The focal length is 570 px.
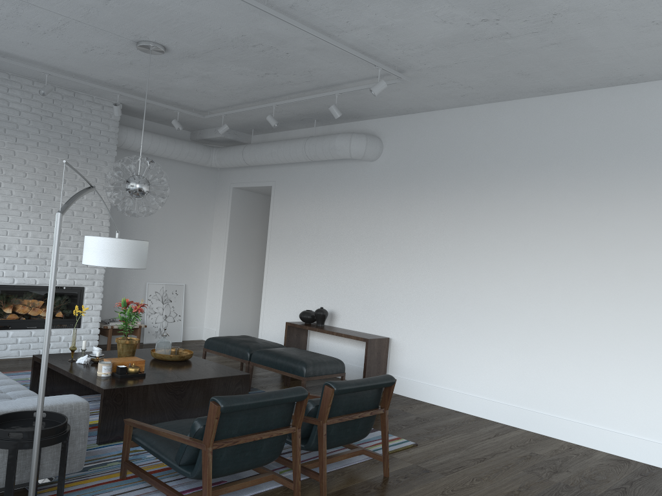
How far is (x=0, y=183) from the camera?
6.40 metres

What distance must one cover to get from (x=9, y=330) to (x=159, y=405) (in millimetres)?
3258

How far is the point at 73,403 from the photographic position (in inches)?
125

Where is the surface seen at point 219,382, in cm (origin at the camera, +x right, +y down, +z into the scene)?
(-92, 111, 473)

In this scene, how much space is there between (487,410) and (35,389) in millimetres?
4202

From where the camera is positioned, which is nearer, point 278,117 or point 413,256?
point 413,256

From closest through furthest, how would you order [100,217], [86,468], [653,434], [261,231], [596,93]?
[86,468] < [653,434] < [596,93] < [100,217] < [261,231]

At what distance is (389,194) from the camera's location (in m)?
6.80

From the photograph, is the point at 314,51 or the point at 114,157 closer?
the point at 314,51

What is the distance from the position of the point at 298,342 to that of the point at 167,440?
4.01 m

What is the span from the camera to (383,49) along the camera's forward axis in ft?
15.6

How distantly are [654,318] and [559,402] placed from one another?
1127 millimetres

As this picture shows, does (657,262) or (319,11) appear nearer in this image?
(319,11)

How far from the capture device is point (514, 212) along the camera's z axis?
5699 mm

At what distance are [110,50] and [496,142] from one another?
12.7 feet

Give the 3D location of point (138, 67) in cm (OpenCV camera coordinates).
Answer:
(-195, -183, 582)

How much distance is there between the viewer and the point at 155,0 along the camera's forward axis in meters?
4.19

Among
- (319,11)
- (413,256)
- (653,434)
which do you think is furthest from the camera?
(413,256)

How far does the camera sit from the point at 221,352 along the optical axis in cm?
633

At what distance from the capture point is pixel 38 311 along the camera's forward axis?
677cm

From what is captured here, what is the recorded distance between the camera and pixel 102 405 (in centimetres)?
401

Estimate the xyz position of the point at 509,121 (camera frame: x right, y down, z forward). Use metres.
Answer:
(1.81, -1.28, 5.82)

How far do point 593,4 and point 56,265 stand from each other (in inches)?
138
